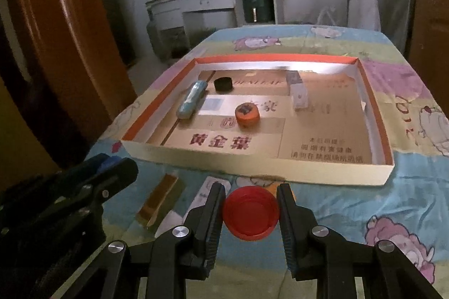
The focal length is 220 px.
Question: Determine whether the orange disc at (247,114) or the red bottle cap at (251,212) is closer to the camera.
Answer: red bottle cap

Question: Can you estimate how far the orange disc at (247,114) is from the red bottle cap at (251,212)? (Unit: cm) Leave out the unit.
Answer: 16.8

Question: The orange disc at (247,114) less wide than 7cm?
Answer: Yep

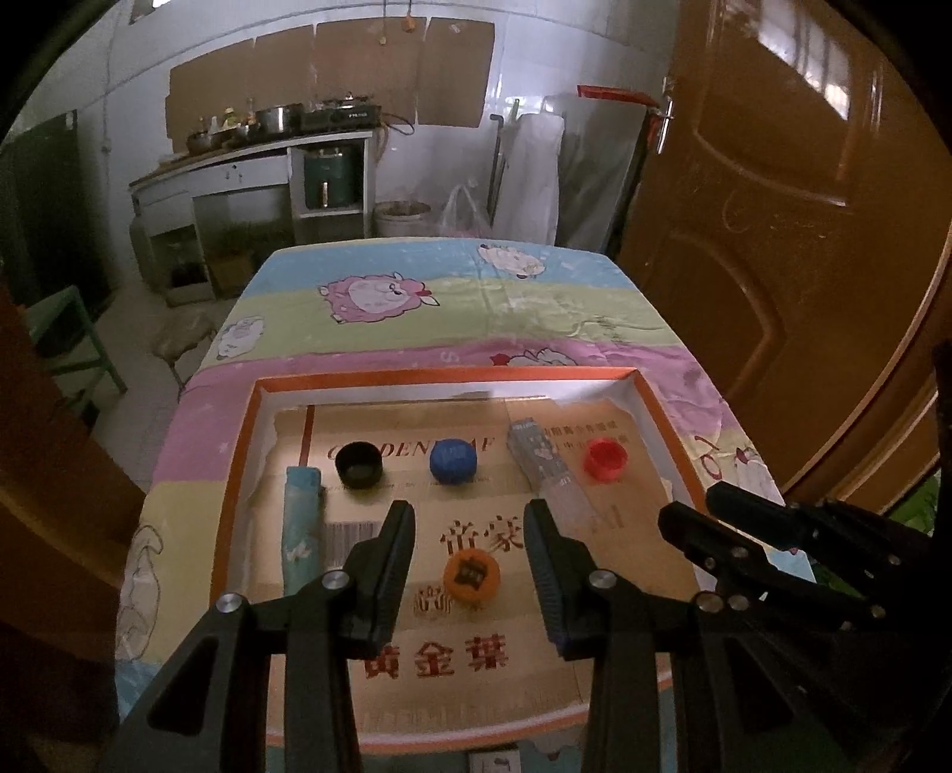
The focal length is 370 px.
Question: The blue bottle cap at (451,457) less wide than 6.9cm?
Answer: Yep

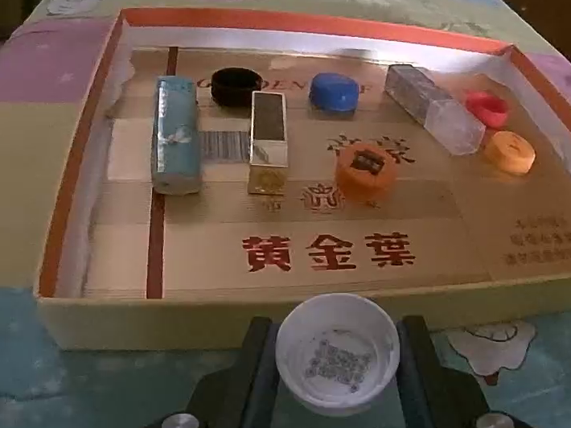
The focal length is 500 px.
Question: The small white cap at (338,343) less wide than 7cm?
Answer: Yep

